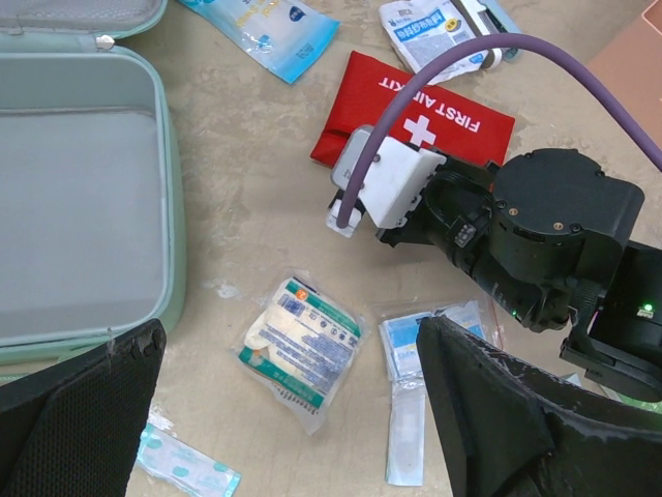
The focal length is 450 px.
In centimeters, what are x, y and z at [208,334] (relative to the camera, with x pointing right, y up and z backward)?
(-10.5, -7.4, -37.8)

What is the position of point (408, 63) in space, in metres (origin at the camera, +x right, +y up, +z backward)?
(0.080, 0.193, -0.467)

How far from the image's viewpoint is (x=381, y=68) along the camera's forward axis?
0.459m

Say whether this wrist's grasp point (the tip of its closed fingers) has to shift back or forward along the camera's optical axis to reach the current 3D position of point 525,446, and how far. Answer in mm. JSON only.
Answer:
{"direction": "back", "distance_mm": 61}

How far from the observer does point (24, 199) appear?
1.215 ft

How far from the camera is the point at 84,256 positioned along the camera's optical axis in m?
0.368

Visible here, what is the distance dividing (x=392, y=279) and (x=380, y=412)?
0.395 ft

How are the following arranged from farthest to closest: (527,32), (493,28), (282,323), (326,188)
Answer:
(527,32)
(493,28)
(326,188)
(282,323)

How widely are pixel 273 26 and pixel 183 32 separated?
9.2 cm

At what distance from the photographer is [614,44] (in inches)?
19.12

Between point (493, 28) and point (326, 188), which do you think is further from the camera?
point (493, 28)

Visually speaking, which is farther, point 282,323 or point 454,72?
point 454,72

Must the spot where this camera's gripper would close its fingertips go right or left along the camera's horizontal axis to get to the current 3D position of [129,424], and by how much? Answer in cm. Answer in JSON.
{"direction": "left", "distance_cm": 4.5}

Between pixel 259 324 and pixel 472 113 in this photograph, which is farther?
pixel 472 113

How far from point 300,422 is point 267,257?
146 mm

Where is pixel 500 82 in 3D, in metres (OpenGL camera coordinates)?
(0.192, 0.188, -0.507)

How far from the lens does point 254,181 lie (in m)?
0.422

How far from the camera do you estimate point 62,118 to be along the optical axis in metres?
0.394

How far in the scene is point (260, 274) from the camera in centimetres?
40.0

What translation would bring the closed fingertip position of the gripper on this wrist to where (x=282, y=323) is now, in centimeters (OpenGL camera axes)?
(-3.1, -3.8, -23.1)

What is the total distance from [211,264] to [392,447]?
223 millimetres

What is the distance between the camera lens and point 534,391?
0.293 ft

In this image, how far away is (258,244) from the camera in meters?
0.406

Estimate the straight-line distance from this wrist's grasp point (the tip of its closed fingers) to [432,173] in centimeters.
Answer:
19.8

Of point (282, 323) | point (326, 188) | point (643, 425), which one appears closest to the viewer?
point (643, 425)

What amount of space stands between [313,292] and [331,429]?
0.384ft

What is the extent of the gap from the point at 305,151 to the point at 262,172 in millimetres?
49
